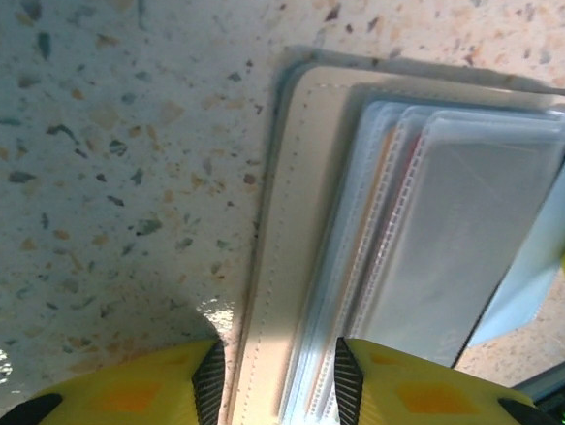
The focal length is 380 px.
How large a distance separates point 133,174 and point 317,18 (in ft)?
0.131

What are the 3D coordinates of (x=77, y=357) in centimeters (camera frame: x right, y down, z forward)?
(-4.0, 2.8, 7.2)

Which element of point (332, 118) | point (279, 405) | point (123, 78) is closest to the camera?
point (123, 78)

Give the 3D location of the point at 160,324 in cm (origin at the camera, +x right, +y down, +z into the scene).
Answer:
(-2.6, 2.4, 7.8)

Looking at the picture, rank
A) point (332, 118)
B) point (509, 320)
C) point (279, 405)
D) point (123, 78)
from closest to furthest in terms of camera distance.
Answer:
point (123, 78), point (332, 118), point (279, 405), point (509, 320)

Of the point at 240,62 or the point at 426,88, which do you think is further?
the point at 426,88

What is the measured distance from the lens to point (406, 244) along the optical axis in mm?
96

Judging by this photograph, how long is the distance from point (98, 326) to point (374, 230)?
6.3cm

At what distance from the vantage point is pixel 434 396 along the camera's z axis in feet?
0.220

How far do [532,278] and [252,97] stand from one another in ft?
0.507

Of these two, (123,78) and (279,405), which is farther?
(279,405)

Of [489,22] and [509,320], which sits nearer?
[489,22]

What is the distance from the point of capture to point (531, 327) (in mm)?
206

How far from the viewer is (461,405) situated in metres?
0.061

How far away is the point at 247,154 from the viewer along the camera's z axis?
0.069m

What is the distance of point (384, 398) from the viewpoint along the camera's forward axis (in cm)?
6.2

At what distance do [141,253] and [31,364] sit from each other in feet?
0.096

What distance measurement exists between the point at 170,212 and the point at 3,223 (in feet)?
0.081

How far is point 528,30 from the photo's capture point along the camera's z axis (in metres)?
0.090

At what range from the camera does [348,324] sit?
100 mm

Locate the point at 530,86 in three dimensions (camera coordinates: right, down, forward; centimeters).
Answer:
(6.6, -3.3, 10.1)

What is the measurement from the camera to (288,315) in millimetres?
94

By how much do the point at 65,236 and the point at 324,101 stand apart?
0.051 metres
